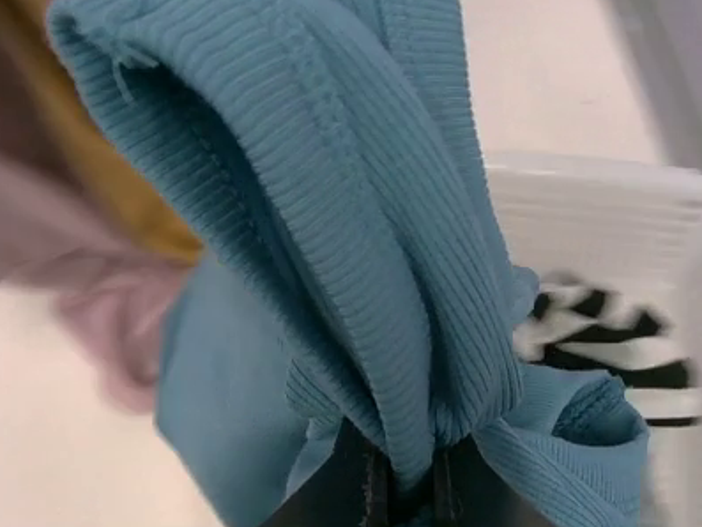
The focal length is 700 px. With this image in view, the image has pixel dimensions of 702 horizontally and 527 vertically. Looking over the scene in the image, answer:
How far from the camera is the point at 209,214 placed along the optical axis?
112 mm

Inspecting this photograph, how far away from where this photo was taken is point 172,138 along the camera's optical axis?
0.358 feet

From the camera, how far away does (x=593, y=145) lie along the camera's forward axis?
60.6cm

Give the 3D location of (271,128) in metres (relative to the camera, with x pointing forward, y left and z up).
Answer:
(0.093, 0.010, 0.017)

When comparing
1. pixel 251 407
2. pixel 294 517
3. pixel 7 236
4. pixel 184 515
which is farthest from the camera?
pixel 184 515

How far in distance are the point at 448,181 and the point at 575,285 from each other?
0.479 metres

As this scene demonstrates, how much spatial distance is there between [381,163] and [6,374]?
1.704ft

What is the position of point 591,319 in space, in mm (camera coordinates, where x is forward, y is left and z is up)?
(389, -139, -32)

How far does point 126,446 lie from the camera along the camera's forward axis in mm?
512

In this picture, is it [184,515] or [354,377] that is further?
[184,515]

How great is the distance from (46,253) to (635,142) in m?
0.479

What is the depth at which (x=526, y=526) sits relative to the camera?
7.9 centimetres

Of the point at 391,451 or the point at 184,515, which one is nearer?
the point at 391,451

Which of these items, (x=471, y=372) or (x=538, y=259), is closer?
(x=471, y=372)

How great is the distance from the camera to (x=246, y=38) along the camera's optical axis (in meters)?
0.093

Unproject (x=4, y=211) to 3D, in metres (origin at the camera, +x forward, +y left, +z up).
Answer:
(0.387, 0.182, 0.026)

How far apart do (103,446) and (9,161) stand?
0.225 meters

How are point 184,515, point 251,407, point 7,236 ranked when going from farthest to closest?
point 184,515
point 7,236
point 251,407

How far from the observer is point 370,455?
0.110m

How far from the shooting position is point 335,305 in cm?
10.0

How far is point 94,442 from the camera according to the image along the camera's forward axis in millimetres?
514
